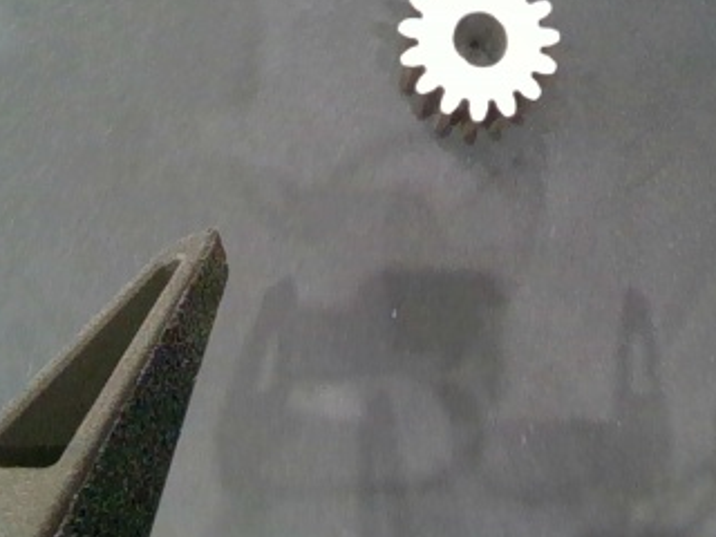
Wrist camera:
**Question:** Please report the distance between the lens and the spot at <195, 441>. Tell me briefly.
**Answer:** The camera is 21.2 centimeters from the spot at <195, 441>.

**Question:** What's the distance to the spot at <370, 504> from the camera position? Tell me briefly.
**Answer:** Roughly 21.2 centimeters.

**Question:** What's the camera's distance to the spot at <218, 419>? Tell me briefly.
**Answer:** Around 21.2 centimeters.

**Question:** Distance of the spot at <267, 506> from camera < 30 centimeters?
**Answer:** Yes.

